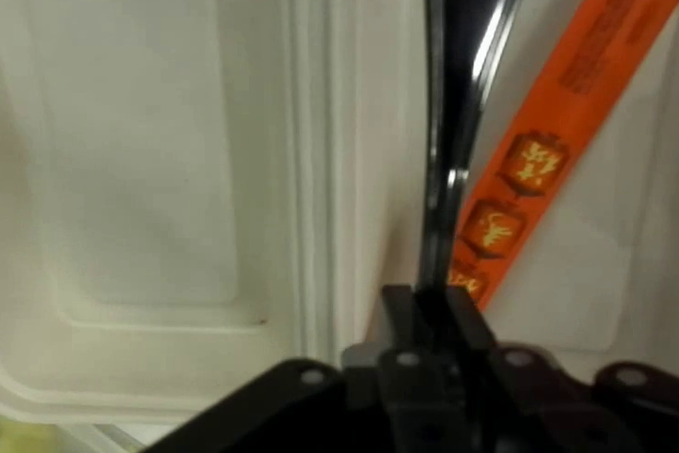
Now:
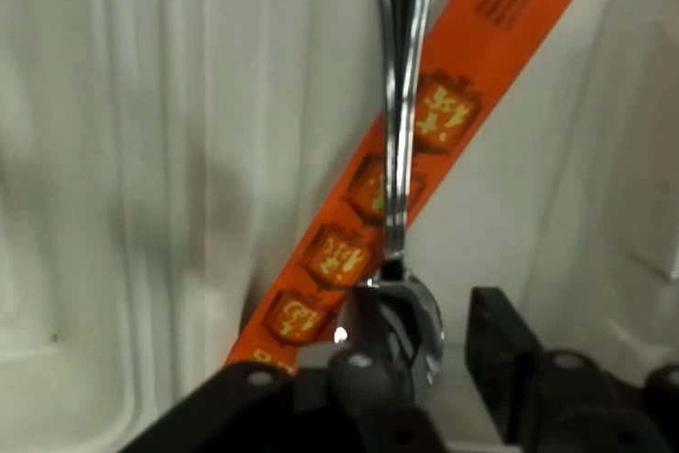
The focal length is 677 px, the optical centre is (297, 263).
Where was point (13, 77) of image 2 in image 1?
[225, 146]
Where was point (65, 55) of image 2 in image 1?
[261, 129]
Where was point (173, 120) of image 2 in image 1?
[335, 168]
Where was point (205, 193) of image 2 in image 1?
[357, 221]
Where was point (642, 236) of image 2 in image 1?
out of view
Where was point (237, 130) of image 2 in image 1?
[381, 175]
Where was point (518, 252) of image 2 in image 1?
[613, 267]
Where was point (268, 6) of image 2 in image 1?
[403, 86]
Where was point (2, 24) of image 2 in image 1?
[220, 110]
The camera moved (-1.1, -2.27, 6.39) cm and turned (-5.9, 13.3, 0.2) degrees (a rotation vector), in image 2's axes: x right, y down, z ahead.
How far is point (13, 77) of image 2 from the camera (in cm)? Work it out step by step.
Same point in image 1: (225, 146)
Lens distortion: small
With the camera's turn undone = (225, 146) rotated by (5.9, -13.3, -0.2) degrees = (54, 64)
Disparity in x = 54 - 13 = 41 px
Pixels from centre = 54 - 297 = -243 px
Depth = (focal length * move right - pixels from centre * move ahead) / disparity = (677 * (-1.1) - (-243) * 6.39) / 41 = (-744.7 - (-1552.77)) / 41 = 808.07 / 41 = 19.7 cm
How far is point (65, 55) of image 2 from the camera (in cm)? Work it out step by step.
Same point in image 1: (261, 129)
Lens distortion: small
With the camera's turn undone = (261, 129) rotated by (5.9, -13.3, -0.2) degrees = (94, 48)
Disparity in x = 94 - 65 = 29 px
Pixels from centre = 94 - 297 = -203 px
Depth = (focal length * move right - pixels from centre * move ahead) / disparity = (677 * (-1.1) - (-203) * 6.39) / 29 = (-744.7 - (-1297.17)) / 29 = 552.47 / 29 = 19.1 cm
